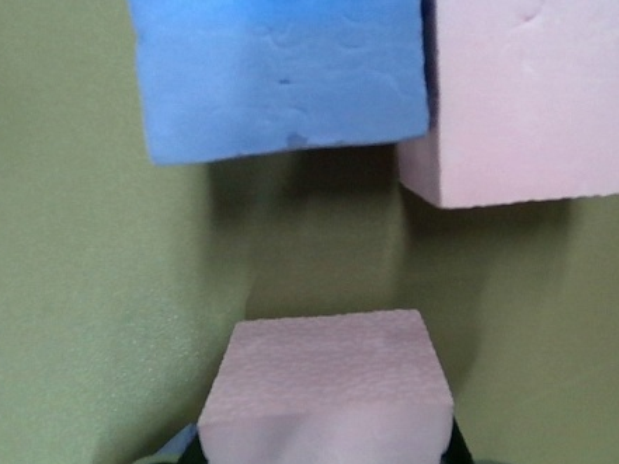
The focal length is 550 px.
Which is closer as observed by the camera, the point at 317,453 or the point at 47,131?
the point at 317,453

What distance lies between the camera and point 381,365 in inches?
5.43

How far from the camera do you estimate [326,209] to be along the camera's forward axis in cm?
17.8

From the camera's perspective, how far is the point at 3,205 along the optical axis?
0.586ft

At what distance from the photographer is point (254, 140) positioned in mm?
117

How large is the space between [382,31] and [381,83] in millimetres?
10

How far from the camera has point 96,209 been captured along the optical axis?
0.586 feet

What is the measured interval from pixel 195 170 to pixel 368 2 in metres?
0.085

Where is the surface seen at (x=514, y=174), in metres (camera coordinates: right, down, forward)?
(0.045, -0.013, 0.116)

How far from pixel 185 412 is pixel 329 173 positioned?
0.315 ft

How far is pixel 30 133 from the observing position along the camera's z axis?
0.175m

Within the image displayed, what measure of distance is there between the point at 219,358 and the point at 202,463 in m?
0.060

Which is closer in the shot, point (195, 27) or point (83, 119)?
point (195, 27)

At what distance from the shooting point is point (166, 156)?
118mm

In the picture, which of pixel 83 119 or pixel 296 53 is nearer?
pixel 296 53

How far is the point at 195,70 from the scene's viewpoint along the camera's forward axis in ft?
0.378

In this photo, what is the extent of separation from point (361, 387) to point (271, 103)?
2.69 inches

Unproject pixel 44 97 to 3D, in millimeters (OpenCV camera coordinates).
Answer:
(-79, -40, 173)

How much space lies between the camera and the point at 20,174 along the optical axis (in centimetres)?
17.7

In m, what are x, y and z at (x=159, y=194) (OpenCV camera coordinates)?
(-0.047, -0.012, 0.178)

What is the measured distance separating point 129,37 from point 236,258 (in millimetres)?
74
